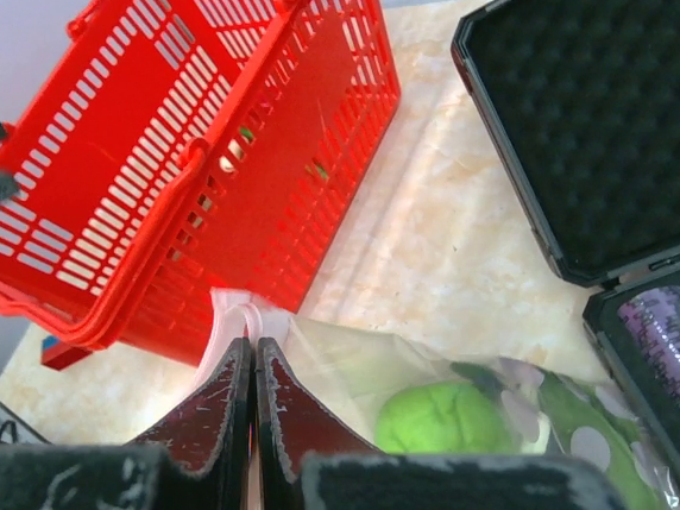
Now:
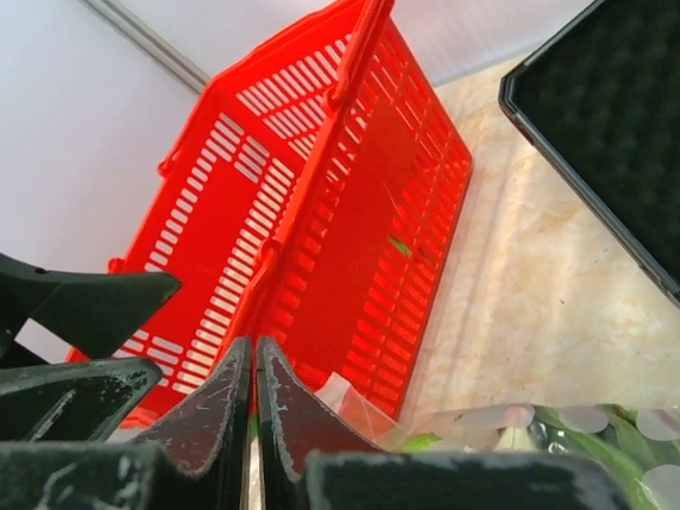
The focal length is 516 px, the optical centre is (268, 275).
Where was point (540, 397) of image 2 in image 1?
[419, 332]
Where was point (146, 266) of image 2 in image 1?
[42, 139]
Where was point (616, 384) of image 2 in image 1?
[485, 329]
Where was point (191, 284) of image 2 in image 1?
[90, 168]
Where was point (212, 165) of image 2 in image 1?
[130, 38]
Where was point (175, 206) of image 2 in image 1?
[82, 76]
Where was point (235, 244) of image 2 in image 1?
[144, 132]
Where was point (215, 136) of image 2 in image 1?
[138, 4]
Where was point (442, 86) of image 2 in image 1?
[386, 9]
